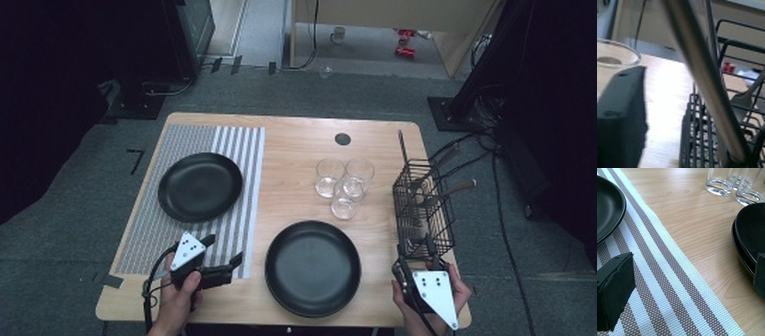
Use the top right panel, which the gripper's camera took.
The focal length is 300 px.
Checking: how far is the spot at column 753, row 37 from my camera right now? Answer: 1.74 m
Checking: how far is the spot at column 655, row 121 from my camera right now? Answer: 0.37 m
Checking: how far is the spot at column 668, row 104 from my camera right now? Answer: 0.42 m
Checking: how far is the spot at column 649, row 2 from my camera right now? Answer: 1.62 m
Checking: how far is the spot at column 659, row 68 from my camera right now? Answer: 0.53 m
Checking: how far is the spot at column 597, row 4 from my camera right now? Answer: 3.67 m
